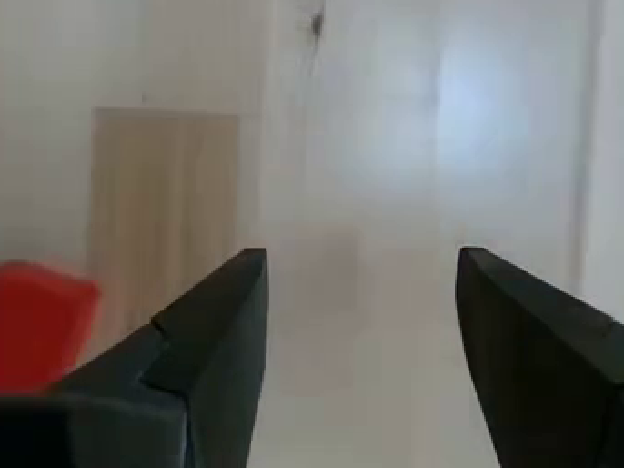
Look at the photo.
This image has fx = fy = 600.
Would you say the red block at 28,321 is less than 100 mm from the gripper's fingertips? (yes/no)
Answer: yes
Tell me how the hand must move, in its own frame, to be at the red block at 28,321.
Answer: left 74 mm; down 23 mm; forward 19 mm
